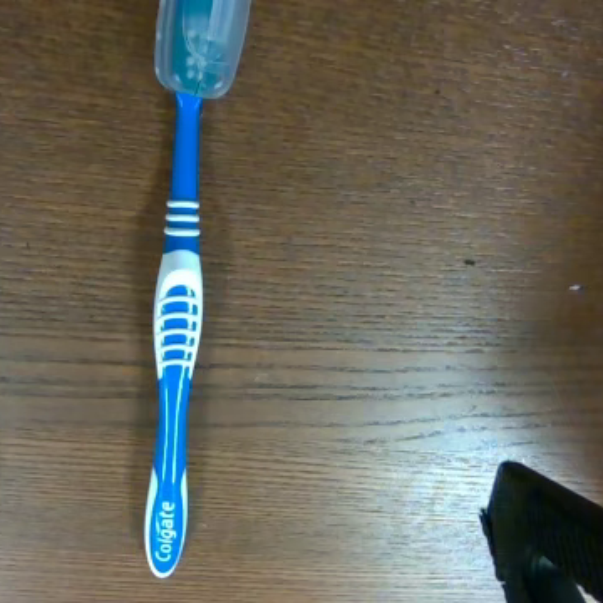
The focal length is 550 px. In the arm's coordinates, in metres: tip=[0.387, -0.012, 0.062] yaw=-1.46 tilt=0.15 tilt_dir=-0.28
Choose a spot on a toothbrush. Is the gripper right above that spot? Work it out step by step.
Toothbrush: pixel (213, 59)
Where the gripper would land: (214, 341)
Offset right in the picture: about -0.002 m
Offset up in the picture: about 0.076 m
Picture right, in the arm's axes = (cos(yaw), sin(yaw)) = (cos(-1.46), sin(-1.46)) = (0.111, -0.994)
Picture up, in the arm's axes = (-sin(yaw), cos(yaw)) = (0.994, 0.111)
Move = offset right * picture right + offset up * picture up = -0.002 * (0.111, -0.994) + 0.076 * (0.994, 0.111) = (0.075, 0.010) m
Target = tip + move = (0.387, -0.012) + (0.075, 0.010) = (0.462, -0.002) m
Distance to move = sqrt(0.075^2 + 0.010^2) = 0.076 m
Lined up (within 0.02 m)? 0.076 >= 0.02, so no
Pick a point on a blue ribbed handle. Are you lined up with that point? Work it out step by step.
Blue ribbed handle: pixel (180, 290)
Where the gripper would land: (214, 341)
Offset right in the picture: about -0.010 m
Offset up in the picture: about 0.020 m
Picture right, in the arm's axes = (cos(yaw), sin(yaw)) = (cos(-1.46), sin(-1.46)) = (0.111, -0.994)
Picture up, in the arm's axes = (-sin(yaw), cos(yaw)) = (0.994, 0.111)
Move = offset right * picture right + offset up * picture up = -0.010 * (0.111, -0.994) + 0.020 * (0.994, 0.111) = (0.019, 0.012) m
Target = tip + move = (0.387, -0.012) + (0.019, 0.012) = (0.406, 0.000) m
Distance to move = sqrt(0.019^2 + 0.012^2) = 0.022 m
Lined up (within 0.02 m)? 0.022 >= 0.02, so no
